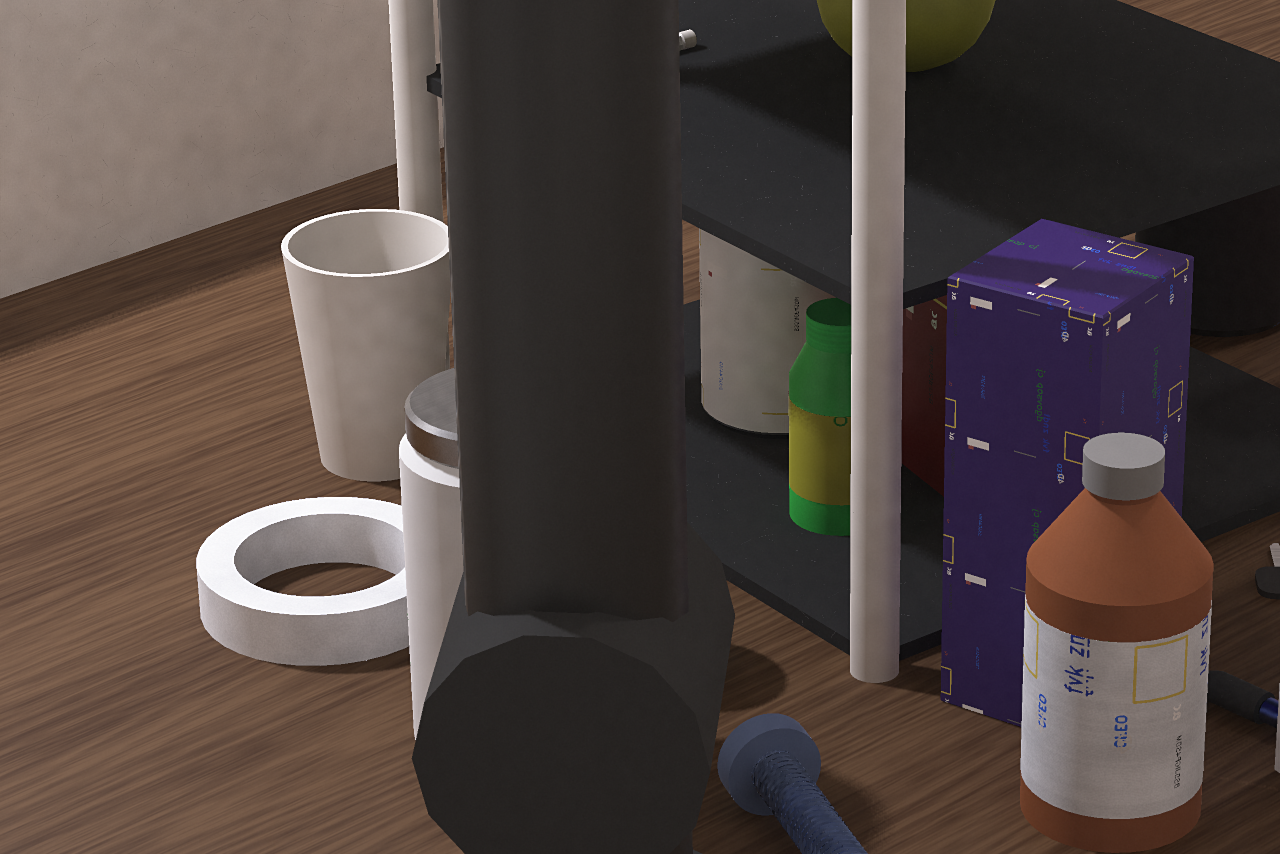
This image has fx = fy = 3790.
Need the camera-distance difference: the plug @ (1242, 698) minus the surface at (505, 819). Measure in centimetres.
26
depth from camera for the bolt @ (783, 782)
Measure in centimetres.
143
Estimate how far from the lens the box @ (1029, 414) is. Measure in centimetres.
145
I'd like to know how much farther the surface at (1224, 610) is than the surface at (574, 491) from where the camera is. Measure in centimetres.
38
